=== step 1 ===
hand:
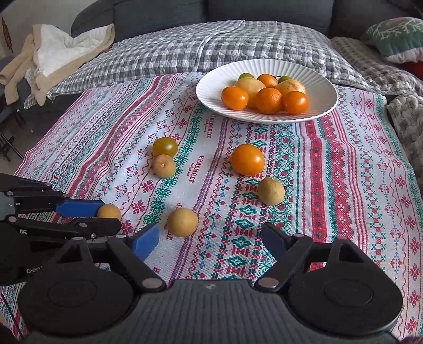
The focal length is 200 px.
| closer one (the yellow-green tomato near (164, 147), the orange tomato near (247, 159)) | the orange tomato |
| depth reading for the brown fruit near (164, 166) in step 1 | 215 millimeters |
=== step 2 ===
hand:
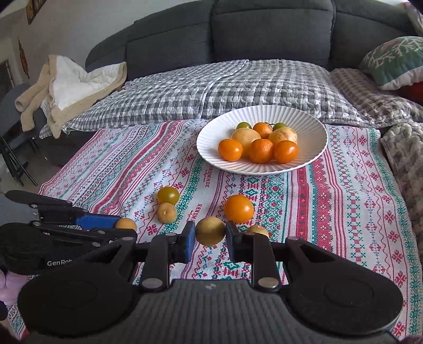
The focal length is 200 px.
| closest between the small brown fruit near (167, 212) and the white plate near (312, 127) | the small brown fruit |
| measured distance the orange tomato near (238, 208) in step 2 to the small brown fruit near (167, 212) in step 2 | 92 millimeters |
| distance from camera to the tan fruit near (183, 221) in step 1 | 165 millimeters |
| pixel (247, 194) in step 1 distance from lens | 197 millimeters |
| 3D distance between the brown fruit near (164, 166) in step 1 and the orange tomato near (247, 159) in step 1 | 91 millimeters |
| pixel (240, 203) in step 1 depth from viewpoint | 189 millimeters |
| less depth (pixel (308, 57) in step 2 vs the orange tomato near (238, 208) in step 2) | the orange tomato near (238, 208) in step 2 |
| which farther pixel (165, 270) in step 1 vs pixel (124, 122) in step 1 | pixel (124, 122) in step 1 |
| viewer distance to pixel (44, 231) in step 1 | 98 millimeters |
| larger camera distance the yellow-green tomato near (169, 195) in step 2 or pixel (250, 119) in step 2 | pixel (250, 119) in step 2 |
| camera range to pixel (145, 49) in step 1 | 440 millimeters |
